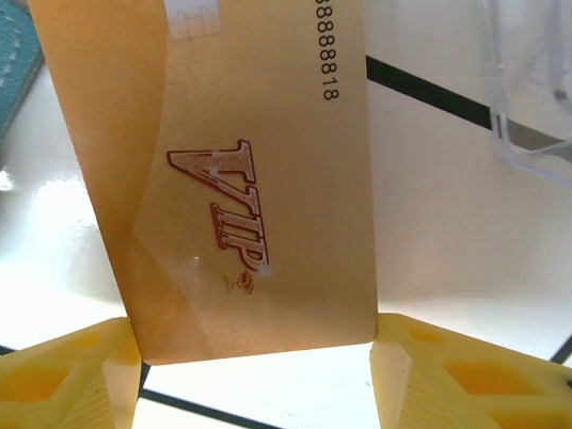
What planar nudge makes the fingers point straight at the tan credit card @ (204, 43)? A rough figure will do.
0.01 meters to the left and 0.06 meters up, roughly.
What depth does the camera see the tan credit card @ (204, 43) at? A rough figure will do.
About 0.07 meters.
